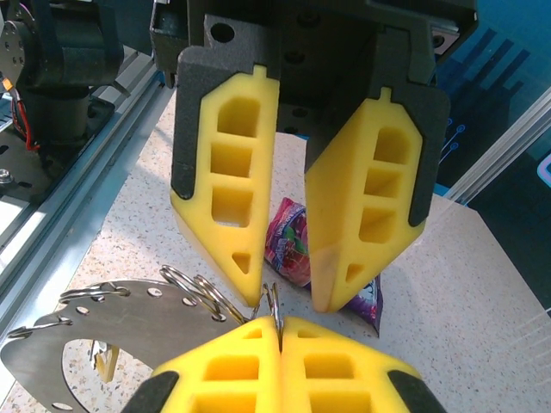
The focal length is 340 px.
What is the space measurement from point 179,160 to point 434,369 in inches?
15.71

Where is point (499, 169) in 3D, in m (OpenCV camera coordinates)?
(0.501, -0.090, 0.750)

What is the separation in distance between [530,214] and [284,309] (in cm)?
59.4

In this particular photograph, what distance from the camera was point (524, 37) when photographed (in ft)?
1.979

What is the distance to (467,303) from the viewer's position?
493 millimetres

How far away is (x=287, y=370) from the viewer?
0.064 m

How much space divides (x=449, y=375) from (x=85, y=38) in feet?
1.641

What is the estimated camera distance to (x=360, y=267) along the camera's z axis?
0.321 feet

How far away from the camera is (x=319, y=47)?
10.3cm

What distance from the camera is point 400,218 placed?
0.097 meters

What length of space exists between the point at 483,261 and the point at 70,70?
0.677 meters

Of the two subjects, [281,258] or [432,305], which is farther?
[432,305]

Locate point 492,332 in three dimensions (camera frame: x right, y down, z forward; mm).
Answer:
(301, 172, 467)

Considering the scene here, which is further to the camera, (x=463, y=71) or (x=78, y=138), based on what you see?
(x=463, y=71)

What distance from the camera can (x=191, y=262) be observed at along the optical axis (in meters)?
0.335

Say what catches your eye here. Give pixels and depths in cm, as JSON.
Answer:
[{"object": "purple snack packet", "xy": [291, 241], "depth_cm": 38.0}, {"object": "flat steel plate", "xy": [112, 314], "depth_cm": 11.5}]

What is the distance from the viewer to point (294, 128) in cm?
14.2
